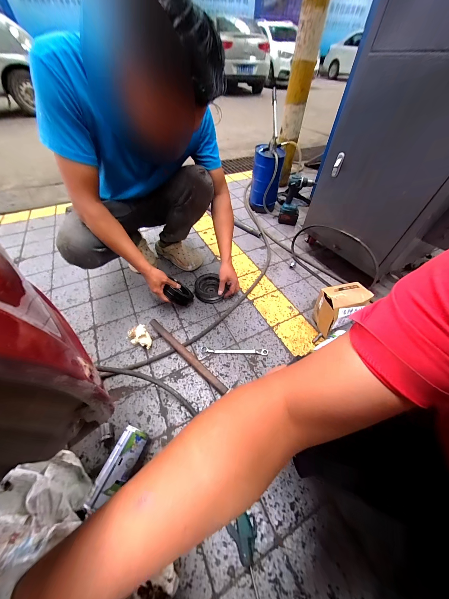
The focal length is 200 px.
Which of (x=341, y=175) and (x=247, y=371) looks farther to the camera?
(x=341, y=175)

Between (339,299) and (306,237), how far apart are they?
59.6 cm

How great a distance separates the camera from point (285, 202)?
123.0cm

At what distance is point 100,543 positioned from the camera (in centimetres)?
13.6

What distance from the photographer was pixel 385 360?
175 mm

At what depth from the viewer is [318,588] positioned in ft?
1.35

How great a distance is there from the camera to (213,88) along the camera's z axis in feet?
1.40

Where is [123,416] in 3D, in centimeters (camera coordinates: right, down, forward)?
(-29.7, 34.4, 59.1)

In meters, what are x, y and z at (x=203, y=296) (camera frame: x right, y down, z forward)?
(-0.089, -0.012, 0.849)

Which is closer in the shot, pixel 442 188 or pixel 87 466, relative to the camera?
pixel 87 466

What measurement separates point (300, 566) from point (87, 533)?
557mm

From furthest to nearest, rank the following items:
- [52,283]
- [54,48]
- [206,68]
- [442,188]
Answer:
[52,283], [442,188], [54,48], [206,68]

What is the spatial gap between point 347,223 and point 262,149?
712mm

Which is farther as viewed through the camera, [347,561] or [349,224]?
[349,224]

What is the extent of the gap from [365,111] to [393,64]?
0.11 m

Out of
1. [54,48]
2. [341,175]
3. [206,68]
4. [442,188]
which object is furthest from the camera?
[341,175]

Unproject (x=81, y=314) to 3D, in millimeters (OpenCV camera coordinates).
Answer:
(-592, 62, 830)

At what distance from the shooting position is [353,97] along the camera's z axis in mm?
648

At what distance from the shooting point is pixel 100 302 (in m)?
0.87

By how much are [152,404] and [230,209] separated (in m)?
0.73

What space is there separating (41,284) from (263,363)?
1069mm

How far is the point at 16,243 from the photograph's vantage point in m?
1.20

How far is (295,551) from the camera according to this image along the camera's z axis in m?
0.44
